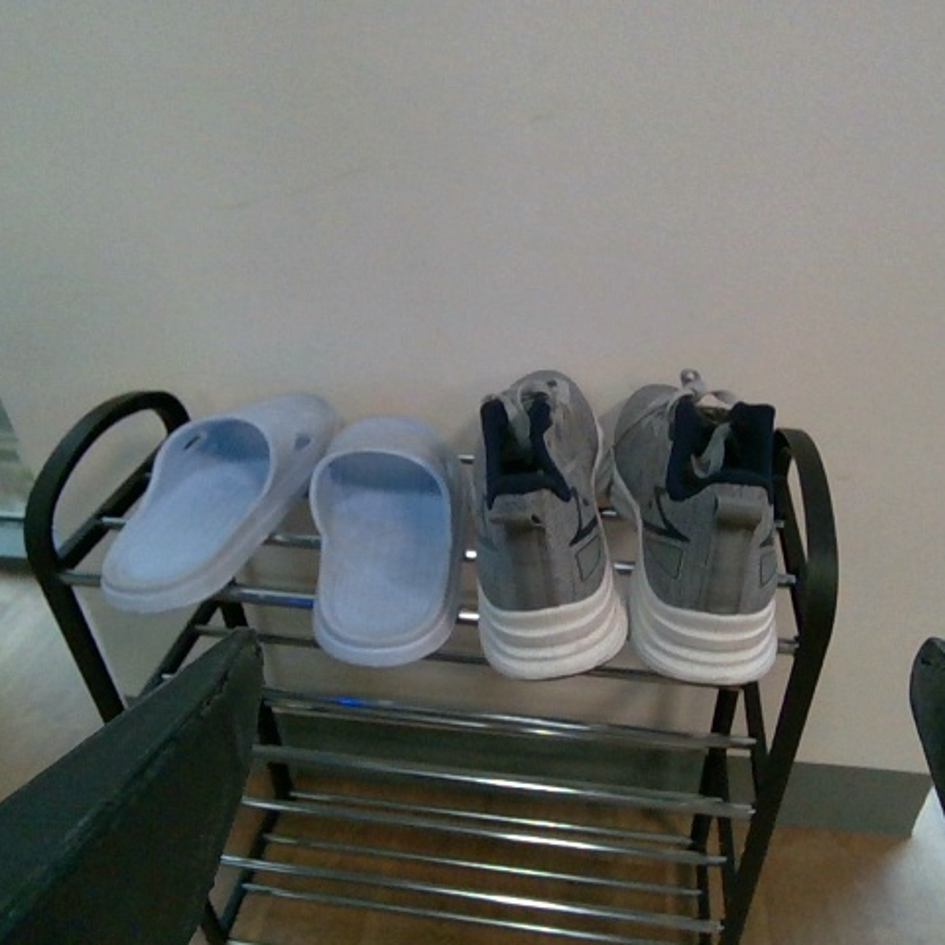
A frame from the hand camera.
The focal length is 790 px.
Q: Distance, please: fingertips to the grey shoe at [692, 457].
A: 31.2 centimetres
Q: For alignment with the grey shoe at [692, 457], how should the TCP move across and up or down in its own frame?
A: right: 7.7 centimetres, down: 12.0 centimetres
